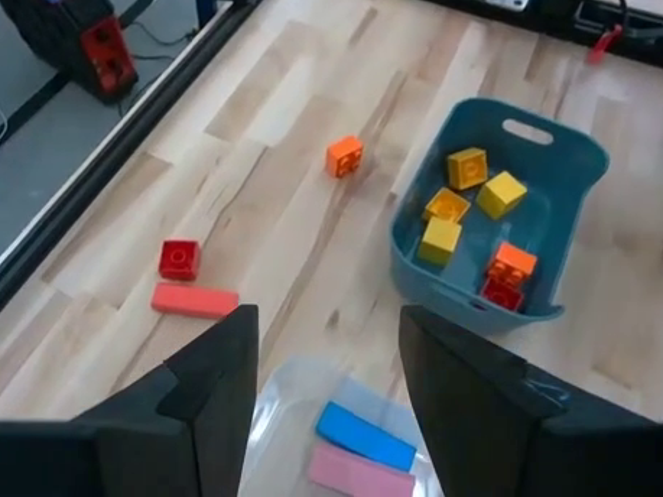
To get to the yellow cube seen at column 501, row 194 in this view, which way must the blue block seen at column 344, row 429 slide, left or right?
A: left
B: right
B
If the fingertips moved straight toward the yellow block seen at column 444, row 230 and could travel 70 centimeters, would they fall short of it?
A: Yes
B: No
B
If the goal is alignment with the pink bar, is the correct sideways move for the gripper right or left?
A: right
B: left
A
